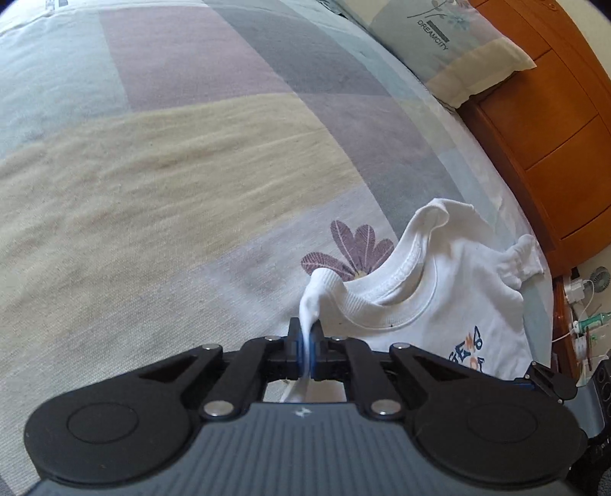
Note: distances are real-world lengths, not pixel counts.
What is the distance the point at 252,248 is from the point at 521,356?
0.433 meters

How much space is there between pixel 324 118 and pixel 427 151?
0.209 meters

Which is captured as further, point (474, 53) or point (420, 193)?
point (474, 53)

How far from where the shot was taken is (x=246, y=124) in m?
0.212

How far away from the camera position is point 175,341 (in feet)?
0.421

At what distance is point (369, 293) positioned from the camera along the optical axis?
0.198 m

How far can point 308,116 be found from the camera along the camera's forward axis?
26.0cm

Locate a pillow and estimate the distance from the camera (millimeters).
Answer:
(451,50), 510 millimeters

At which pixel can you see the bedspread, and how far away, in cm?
(160, 183), 15.6 cm

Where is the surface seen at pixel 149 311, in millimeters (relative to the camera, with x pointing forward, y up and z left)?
(126, -27, 77)

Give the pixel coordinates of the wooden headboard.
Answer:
(553, 145)

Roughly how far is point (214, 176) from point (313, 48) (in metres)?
0.326

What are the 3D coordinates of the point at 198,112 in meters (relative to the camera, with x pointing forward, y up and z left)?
(0.191, 0.113, 0.082)

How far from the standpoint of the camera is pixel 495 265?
32.5cm

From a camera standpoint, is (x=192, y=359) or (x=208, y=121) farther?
(x=208, y=121)

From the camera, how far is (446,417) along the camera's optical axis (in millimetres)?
56

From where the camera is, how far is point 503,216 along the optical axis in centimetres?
51.4

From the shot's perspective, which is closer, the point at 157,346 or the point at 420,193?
the point at 157,346

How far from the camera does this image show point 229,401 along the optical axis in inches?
2.61

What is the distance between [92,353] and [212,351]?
71 mm
